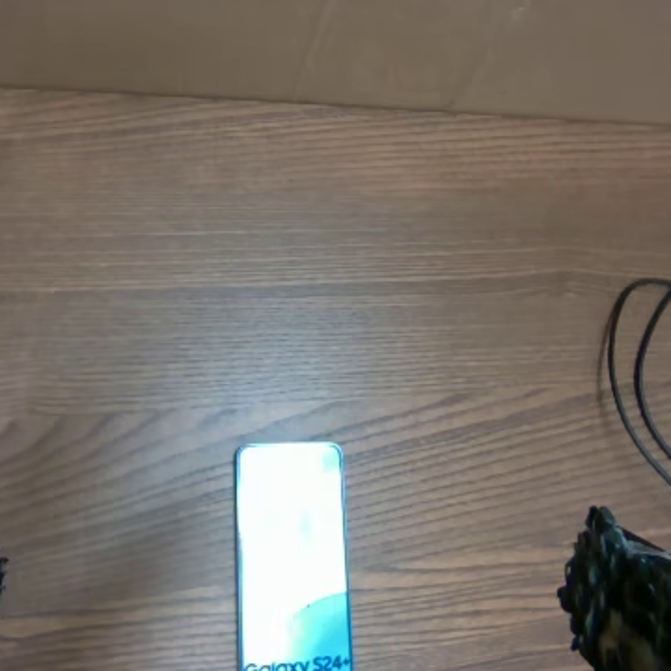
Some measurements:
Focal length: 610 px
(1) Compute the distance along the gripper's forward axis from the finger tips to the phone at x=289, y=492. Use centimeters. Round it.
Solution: 26 centimeters.
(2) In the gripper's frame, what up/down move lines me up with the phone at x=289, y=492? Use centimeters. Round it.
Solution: 21 centimeters down.
